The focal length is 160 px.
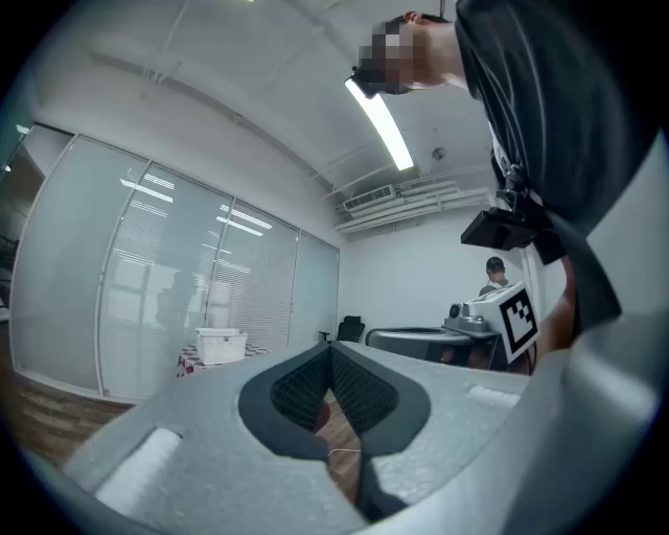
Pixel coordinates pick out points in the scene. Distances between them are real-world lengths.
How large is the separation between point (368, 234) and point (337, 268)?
3.226 ft

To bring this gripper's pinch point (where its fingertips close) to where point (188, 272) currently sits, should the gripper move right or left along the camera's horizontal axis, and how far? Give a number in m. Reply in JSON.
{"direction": "left", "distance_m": 1.466}

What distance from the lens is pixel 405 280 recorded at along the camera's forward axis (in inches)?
103.73

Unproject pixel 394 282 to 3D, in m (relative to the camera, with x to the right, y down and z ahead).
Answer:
(1.111, 0.297, 2.732)

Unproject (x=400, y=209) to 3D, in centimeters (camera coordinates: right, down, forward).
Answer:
(114.4, -96.0, 245.9)

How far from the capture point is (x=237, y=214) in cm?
174.3

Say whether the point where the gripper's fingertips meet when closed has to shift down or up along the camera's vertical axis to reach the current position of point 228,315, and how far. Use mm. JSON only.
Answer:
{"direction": "down", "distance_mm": 492}

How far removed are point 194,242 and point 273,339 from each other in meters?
1.498

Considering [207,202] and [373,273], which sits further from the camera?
[373,273]

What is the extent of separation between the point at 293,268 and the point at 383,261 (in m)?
1.684

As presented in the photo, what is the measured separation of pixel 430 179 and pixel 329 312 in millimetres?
2930

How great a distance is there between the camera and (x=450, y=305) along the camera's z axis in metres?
2.123

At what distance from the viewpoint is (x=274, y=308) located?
201.2 cm

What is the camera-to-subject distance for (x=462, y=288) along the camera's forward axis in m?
2.070

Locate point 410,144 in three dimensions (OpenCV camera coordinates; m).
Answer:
(1.111, -1.753, 1.806)

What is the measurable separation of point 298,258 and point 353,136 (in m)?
2.043

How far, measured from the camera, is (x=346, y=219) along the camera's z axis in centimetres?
351.7

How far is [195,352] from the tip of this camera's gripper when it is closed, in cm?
154.1

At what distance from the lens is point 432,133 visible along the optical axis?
158.3cm

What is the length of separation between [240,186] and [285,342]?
221.7 cm

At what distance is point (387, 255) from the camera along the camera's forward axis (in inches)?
115.69

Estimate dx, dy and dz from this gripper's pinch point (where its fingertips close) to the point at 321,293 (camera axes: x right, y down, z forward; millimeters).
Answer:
(-213, 423, 2650)

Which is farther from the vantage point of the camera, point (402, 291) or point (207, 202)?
point (402, 291)

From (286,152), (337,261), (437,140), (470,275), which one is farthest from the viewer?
(337,261)

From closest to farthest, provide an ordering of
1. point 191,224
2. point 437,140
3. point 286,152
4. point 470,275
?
1. point 191,224
2. point 437,140
3. point 470,275
4. point 286,152

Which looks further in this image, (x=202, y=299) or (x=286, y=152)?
(x=286, y=152)

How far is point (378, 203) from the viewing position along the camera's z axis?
2.573m
